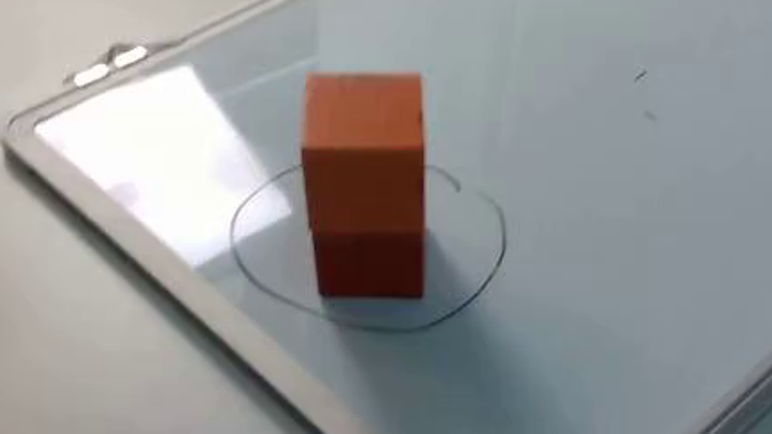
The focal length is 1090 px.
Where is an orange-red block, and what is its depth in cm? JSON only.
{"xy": [361, 152], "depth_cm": 43.7}
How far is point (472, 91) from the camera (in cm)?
62.0
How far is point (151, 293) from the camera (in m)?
0.523
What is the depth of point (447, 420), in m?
0.468
